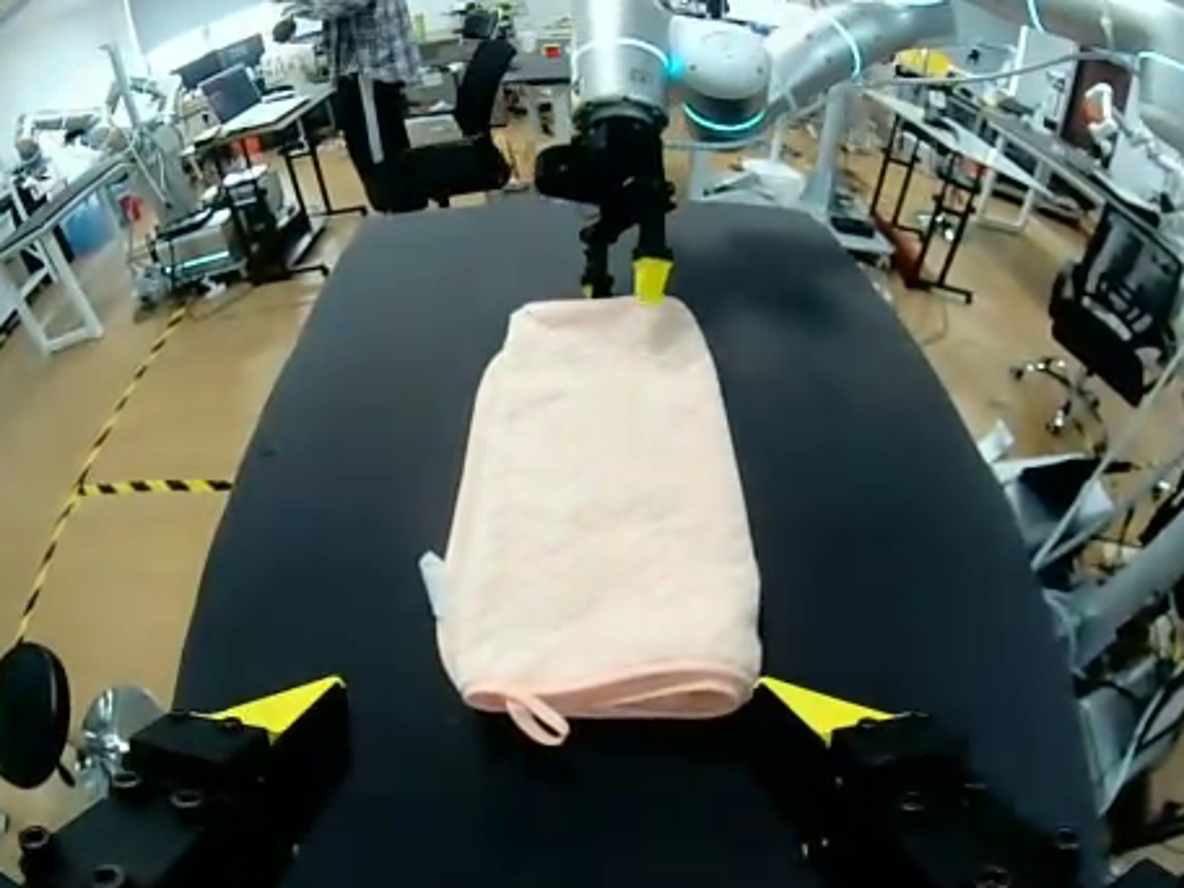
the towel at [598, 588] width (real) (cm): 19
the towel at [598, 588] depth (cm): 30
